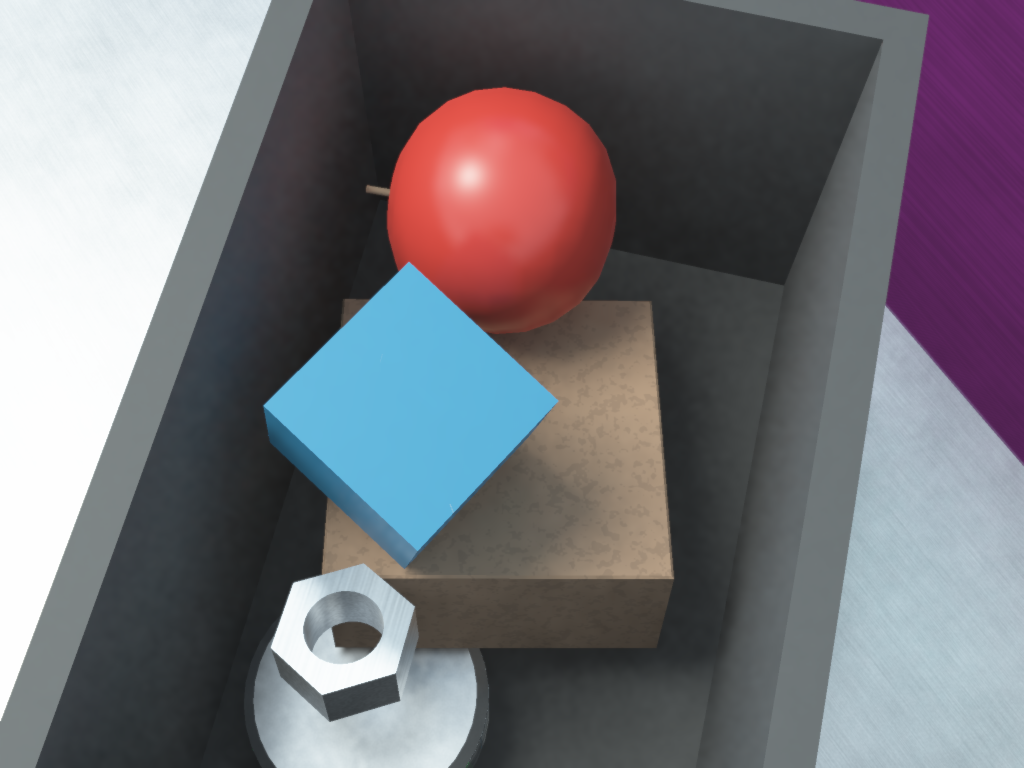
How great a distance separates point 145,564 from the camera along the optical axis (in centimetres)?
39.7

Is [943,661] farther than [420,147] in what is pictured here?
Yes

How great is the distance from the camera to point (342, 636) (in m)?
0.478

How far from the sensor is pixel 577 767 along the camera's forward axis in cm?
51.1

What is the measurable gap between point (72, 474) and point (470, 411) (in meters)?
0.229

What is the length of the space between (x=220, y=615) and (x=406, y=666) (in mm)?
93

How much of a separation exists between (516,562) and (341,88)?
0.180 meters

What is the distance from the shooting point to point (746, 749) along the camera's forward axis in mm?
386

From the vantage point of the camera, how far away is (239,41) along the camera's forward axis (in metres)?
0.637

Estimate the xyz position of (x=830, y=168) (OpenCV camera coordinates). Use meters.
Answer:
(0.114, -0.077, 0.503)

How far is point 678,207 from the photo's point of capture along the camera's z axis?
551 mm

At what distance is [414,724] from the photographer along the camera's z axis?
1.581 feet

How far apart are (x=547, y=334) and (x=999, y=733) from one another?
223 mm

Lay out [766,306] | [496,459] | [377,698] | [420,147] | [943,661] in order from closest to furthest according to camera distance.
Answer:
[496,459] < [377,698] < [420,147] < [943,661] < [766,306]

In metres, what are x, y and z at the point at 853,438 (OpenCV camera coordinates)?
(0.093, 0.015, 0.382)

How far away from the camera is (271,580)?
21.14 inches

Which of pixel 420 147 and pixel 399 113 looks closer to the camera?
pixel 420 147

